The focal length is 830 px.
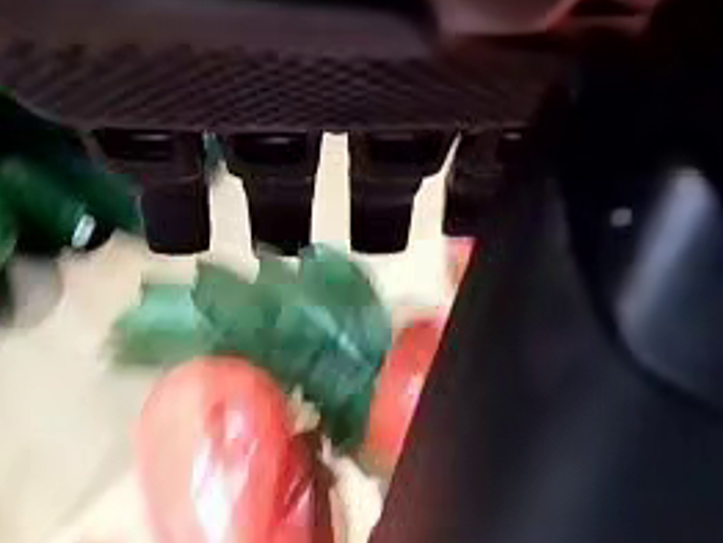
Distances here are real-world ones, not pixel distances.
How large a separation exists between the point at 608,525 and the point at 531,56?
0.107ft

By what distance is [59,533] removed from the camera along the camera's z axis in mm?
221

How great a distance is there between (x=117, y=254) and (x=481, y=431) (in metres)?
0.279

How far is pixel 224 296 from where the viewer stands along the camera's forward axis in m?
0.239

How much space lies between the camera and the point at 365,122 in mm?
82

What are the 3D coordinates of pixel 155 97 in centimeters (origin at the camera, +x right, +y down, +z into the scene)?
(-1.9, -1.6, 7.9)

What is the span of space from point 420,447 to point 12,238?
276 mm

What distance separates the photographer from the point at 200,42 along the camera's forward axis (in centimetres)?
6.5

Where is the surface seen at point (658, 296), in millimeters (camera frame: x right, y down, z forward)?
(16, 1, 46)

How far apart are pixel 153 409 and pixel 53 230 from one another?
172 millimetres

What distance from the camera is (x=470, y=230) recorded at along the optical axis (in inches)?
4.97

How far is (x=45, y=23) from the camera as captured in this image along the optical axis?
0.209 ft

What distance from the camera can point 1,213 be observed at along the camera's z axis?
303 millimetres

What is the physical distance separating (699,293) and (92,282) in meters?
0.287

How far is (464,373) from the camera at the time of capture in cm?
6.0

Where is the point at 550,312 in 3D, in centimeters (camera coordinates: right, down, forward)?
(1.1, 0.3, 5.2)

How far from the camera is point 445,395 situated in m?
0.063
